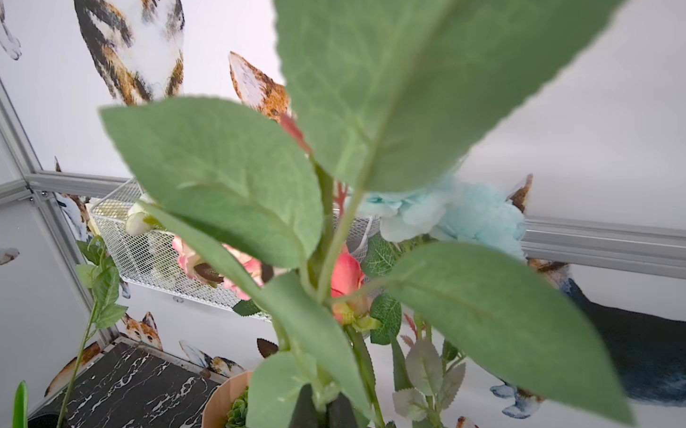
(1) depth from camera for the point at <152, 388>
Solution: Roughly 0.667 metres
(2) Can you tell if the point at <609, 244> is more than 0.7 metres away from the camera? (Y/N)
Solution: N
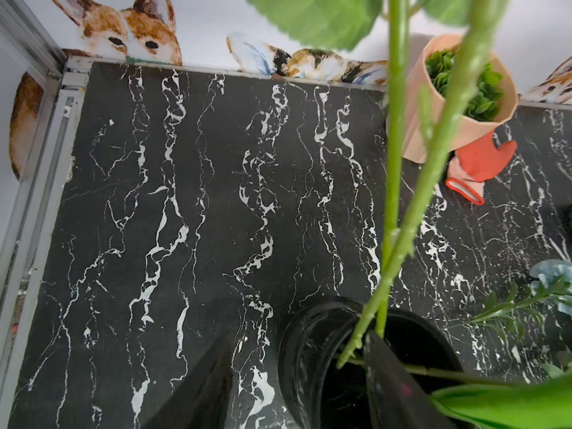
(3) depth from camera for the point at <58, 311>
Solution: Roughly 0.269 metres
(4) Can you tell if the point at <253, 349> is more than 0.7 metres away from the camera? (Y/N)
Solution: N
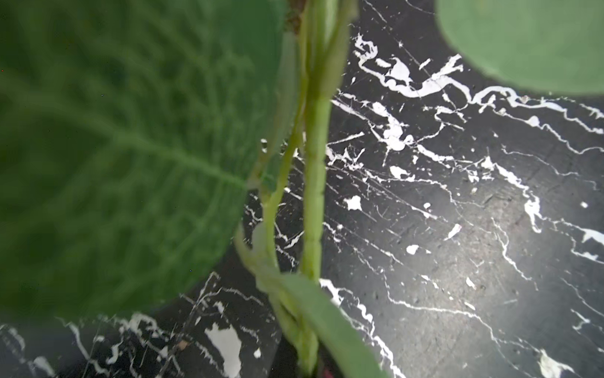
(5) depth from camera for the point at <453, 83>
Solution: Roughly 0.184 metres
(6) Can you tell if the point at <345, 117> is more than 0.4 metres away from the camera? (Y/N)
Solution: N
